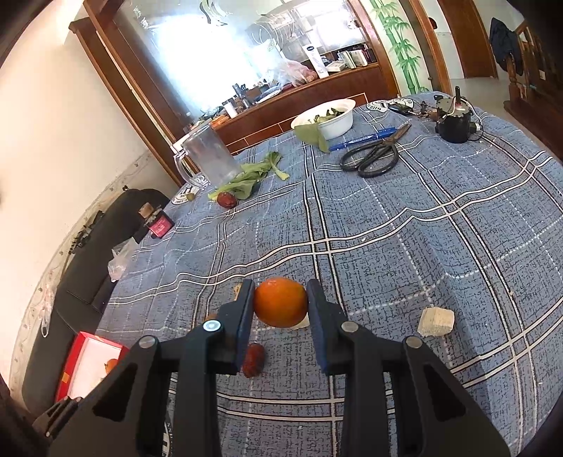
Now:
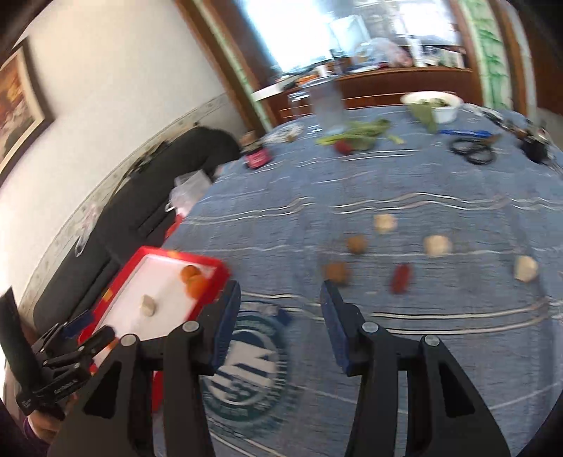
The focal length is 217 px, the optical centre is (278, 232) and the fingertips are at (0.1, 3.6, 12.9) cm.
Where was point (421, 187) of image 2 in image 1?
[287, 238]
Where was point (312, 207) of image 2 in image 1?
[186, 283]
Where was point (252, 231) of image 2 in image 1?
[150, 310]
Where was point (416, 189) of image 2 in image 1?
[281, 242]
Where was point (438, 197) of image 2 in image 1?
[307, 245]
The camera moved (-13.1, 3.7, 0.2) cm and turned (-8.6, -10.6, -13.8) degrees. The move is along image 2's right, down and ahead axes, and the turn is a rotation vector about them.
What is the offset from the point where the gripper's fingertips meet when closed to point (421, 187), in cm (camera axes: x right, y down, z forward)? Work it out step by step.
Same point in image 1: (287, 238)
Lens distortion: too large to triangulate
Estimated depth: about 23.7 cm
Right of the camera: about 18.8 cm
Down from the camera: about -5.9 cm
From the fingertips = (right, down, depth) - fingertips = (18.8, -5.9, 23.7) - (0.1, 3.6, 12.9) = (18.7, -9.5, 10.8) cm
Would the fingertips close on that exact spot? no
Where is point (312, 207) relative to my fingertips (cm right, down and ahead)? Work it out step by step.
Same point in image 1: (186, 283)
Lens distortion: too large to triangulate
Estimated depth: about 31.1 cm
Right of the camera = (x - centre x) * depth / focal length = (312 - 278) * 31.1 / 217 = 4.9 cm
Down from the camera = (y - centre y) * depth / focal length = (207 - 232) * 31.1 / 217 = -3.6 cm
From the fingertips = (right, down, depth) - fingertips = (4.9, -3.6, 31.1) - (0.1, 3.6, 12.9) = (4.8, -7.2, 18.2) cm
Would the fingertips close on that exact spot? no
